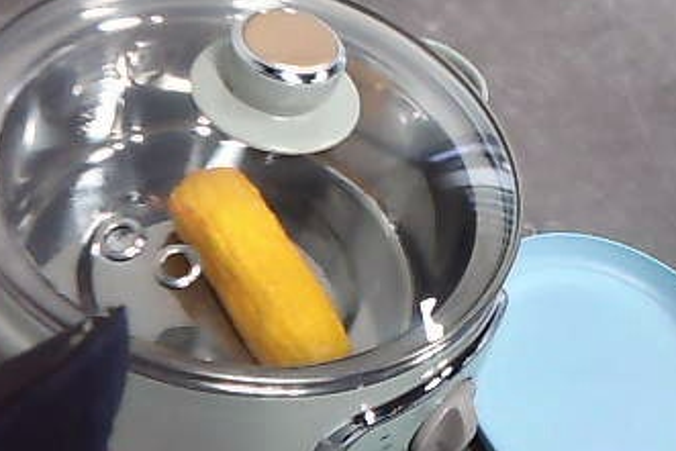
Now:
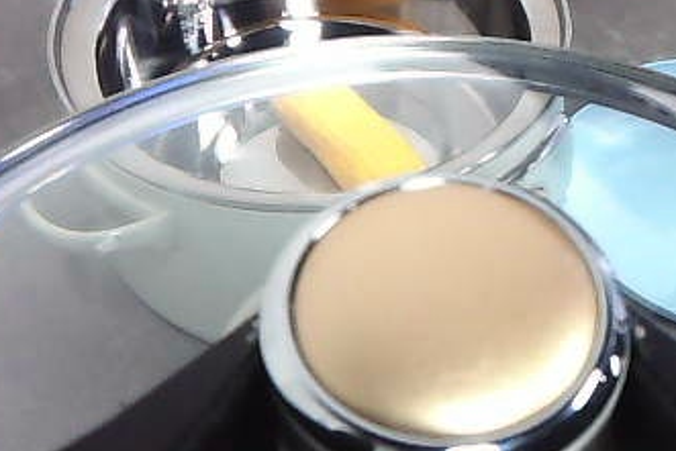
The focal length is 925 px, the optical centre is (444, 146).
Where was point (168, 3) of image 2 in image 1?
[79, 94]
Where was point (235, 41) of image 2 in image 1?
[139, 139]
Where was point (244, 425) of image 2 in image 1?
on the gripper
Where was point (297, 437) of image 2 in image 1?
on the gripper
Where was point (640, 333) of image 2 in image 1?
on the gripper
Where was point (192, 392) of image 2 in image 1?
on the gripper
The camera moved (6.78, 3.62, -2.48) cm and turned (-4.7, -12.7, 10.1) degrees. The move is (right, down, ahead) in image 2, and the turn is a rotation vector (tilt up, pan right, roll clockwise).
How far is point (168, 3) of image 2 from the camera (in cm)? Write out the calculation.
Match in image 1: (79, 94)
Lens distortion: small
With the camera's turn undone = (79, 94) rotated by (4.7, 12.7, -10.1) degrees = (288, 67)
Parallax in x = 288 − 168 = 120 px
Pixels from centre = 288 − 444 = -156 px
Depth = (focal length × move right − pixels from centre × move ahead) / parallax = (925 × 6.78 − (-156) × (-2.48)) / 120 = (6271.5 − 386.88) / 120 = 5884.62 / 120 = 49.0 cm
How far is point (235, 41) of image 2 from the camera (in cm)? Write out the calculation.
Match in image 1: (139, 139)
Lens distortion: small
With the camera's turn undone = (139, 139) rotated by (4.7, 12.7, -10.1) degrees = (350, 99)
Parallax in x = 350 − 235 = 115 px
Pixels from centre = 350 − 444 = -94 px
Depth = (focal length × move right − pixels from centre × move ahead) / parallax = (925 × 6.78 − (-94) × (-2.48)) / 115 = (6271.5 − 233.12) / 115 = 6038.38 / 115 = 52.5 cm
